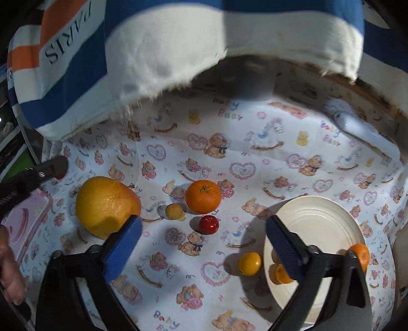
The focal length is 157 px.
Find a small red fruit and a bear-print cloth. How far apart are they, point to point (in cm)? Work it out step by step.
Small red fruit: pixel (208, 224), depth: about 19.2 cm
Bear-print cloth: pixel (255, 158), depth: about 19.5 cm
Offset across the image: about 10.5 cm
Depth offset = 19.5 - 19.2 = 0.3 cm
Straight-line distance = sqrt(offset across the image^2 + depth offset^2) = sqrt(10.5^2 + 0.3^2) = 10.5 cm
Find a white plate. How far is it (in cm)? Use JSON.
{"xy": [319, 222], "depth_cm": 18.9}
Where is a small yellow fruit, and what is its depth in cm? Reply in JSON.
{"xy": [174, 211], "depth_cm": 20.5}
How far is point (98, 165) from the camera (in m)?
0.29
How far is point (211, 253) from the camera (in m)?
0.18
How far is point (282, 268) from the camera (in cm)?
13.5
